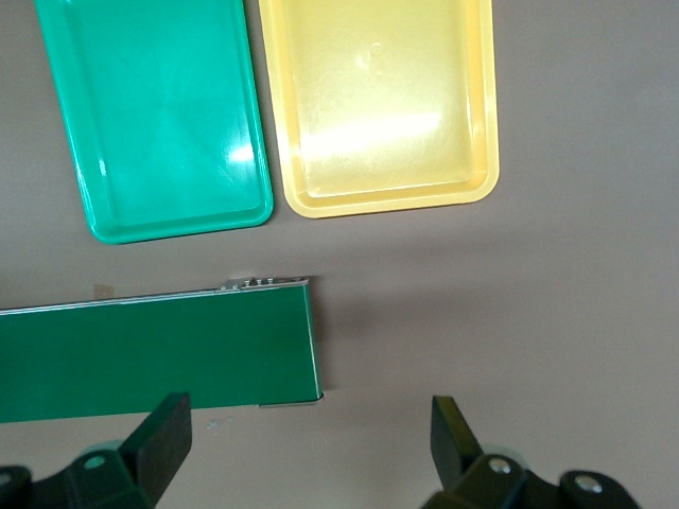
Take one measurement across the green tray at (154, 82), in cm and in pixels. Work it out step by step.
True size: about 24.9 cm
Edges: (65, 125), (254, 96)
Apparent size = sqrt((254 - 65)^2 + (125 - 96)^2) = 191 px
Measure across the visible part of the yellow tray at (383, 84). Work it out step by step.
True size: about 26.4 cm
Edges: (274, 109), (495, 99)
Apparent size = sqrt((495 - 274)^2 + (109 - 99)^2) = 221 px
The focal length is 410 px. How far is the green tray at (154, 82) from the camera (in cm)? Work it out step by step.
Depth = focal length * true size / apparent size = 410 * 24.9 / 191 = 53.5 cm
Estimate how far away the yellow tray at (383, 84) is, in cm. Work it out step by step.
Depth = focal length * true size / apparent size = 410 * 26.4 / 221 = 49.0 cm
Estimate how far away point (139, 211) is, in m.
0.559
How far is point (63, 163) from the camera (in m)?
0.554
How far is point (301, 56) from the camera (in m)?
0.510
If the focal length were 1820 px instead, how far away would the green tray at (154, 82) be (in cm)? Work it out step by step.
Depth = focal length * true size / apparent size = 1820 * 24.9 / 191 = 237.3 cm
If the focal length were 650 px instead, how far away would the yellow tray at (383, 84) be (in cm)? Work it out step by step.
Depth = focal length * true size / apparent size = 650 * 26.4 / 221 = 77.6 cm
